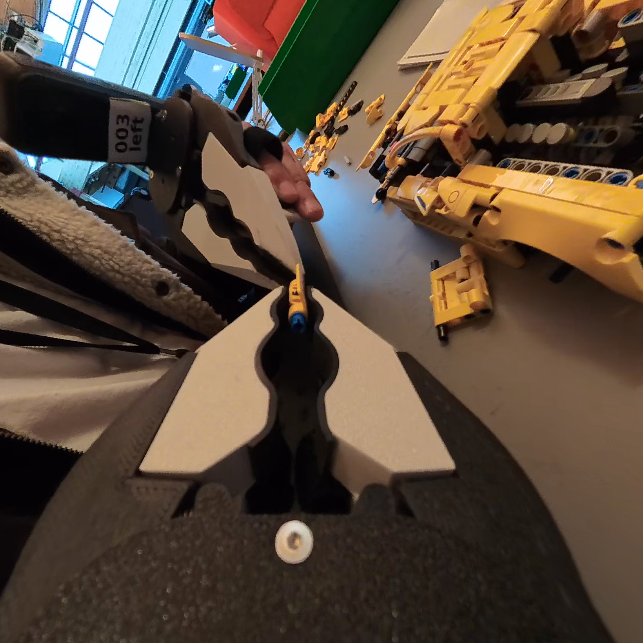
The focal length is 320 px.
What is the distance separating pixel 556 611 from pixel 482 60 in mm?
202

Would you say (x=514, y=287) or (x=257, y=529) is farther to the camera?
(x=514, y=287)

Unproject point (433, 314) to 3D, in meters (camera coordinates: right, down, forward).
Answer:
(0.066, -0.003, 0.193)

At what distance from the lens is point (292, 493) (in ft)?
0.625

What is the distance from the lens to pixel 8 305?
25.3 centimetres

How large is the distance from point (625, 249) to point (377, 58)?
1.712 feet

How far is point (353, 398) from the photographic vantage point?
0.080 m

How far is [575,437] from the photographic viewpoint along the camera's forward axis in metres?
0.126

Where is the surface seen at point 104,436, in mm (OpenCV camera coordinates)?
(-49, 26, 67)

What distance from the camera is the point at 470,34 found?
176 millimetres

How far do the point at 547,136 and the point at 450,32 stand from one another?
27.4cm

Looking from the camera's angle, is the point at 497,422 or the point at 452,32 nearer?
the point at 497,422

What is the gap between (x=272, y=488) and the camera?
0.657 feet

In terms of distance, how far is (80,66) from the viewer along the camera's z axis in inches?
185.13

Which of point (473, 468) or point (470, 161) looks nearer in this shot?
point (473, 468)

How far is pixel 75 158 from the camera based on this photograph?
18.1 cm

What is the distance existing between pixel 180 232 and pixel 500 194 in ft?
0.609
